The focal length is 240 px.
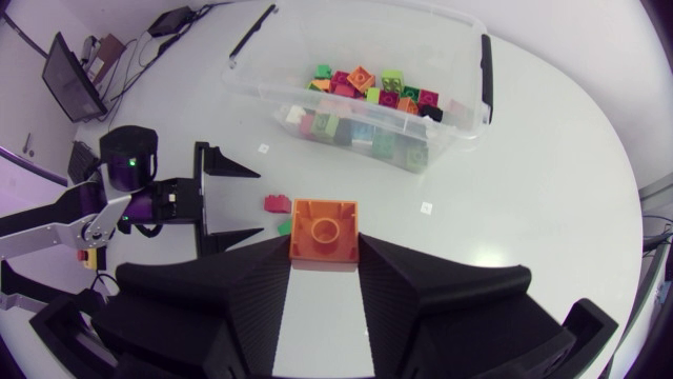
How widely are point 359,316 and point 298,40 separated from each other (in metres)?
0.423

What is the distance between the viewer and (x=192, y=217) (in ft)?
0.784

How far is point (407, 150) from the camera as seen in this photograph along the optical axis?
263 mm

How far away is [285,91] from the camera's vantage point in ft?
0.693

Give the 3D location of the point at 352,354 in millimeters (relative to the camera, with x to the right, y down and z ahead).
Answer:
(37, 257, 277)

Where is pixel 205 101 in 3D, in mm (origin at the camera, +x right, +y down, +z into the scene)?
(-279, -174, 481)

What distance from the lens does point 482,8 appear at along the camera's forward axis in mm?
355

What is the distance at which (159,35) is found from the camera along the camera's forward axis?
27.82 inches

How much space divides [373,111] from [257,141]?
0.915ft

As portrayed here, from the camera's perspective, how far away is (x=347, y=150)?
36.5 cm

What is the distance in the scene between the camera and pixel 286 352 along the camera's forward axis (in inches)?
11.58

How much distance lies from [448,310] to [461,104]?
26.1 centimetres

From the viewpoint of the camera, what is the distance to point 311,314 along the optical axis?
0.308 metres

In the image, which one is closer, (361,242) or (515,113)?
(361,242)

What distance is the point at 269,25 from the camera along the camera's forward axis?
268mm

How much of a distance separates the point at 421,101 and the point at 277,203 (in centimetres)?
27.2

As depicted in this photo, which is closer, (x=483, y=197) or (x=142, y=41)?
(x=483, y=197)

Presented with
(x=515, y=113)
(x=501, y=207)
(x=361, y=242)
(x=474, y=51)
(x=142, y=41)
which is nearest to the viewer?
(x=361, y=242)

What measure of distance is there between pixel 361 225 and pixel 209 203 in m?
0.269

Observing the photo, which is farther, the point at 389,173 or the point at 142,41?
the point at 142,41

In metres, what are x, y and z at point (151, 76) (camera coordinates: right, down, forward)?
(-0.599, -0.346, 0.603)

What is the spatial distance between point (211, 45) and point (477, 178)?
0.723 meters

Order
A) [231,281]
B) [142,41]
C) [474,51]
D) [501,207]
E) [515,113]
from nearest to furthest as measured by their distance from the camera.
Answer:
[231,281]
[474,51]
[501,207]
[515,113]
[142,41]
